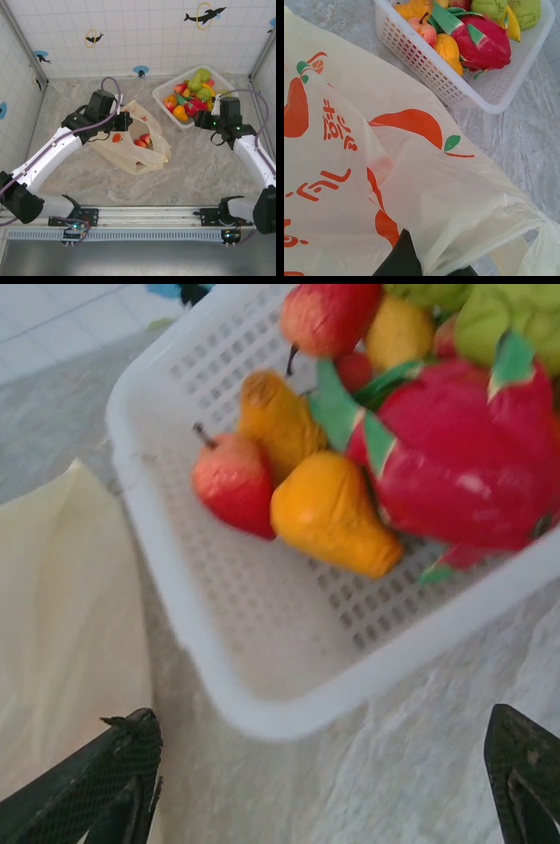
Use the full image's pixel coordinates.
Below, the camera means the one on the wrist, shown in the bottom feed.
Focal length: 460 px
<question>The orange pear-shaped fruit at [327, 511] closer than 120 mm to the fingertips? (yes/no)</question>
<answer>no</answer>
